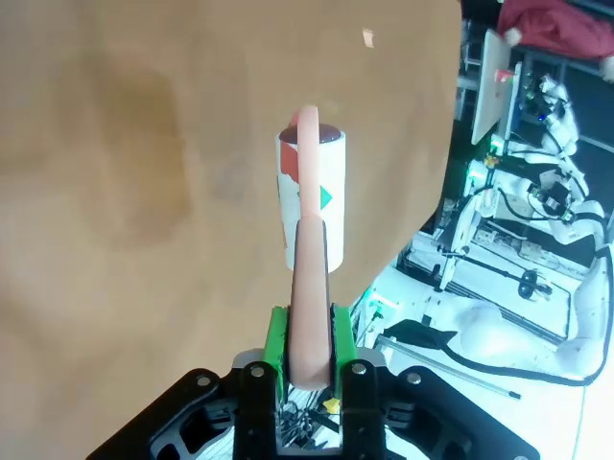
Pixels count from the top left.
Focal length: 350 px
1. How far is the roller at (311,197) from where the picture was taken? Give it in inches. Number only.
6.9
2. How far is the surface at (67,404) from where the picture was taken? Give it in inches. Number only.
8.3
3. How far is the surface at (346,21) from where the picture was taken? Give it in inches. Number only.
13.7
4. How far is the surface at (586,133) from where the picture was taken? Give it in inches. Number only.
120.9
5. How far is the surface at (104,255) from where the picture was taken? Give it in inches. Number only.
8.5
